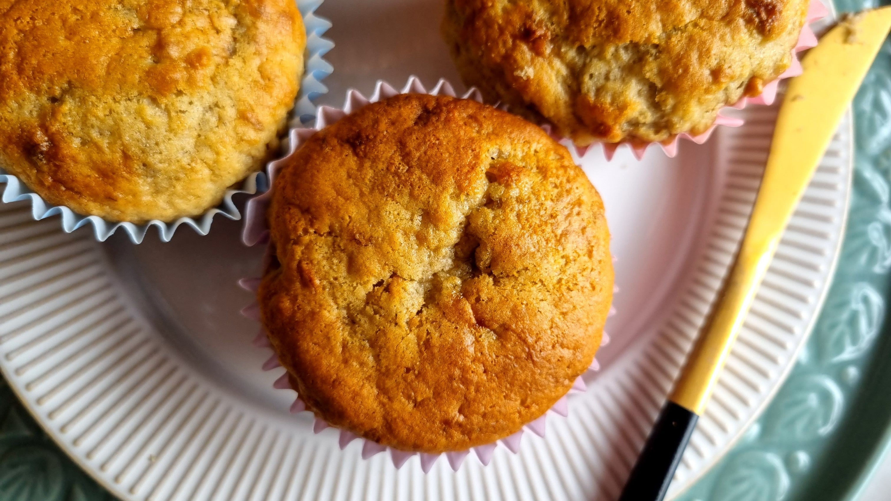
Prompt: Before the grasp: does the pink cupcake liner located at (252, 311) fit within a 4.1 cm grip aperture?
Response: No

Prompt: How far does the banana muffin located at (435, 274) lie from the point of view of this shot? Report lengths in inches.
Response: I'd say 4.4 in.

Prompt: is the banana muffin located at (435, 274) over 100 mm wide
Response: No

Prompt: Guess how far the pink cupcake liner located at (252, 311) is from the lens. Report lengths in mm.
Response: Looks like 124 mm.

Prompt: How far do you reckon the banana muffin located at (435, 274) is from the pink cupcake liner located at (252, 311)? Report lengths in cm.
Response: Close to 3.8 cm.

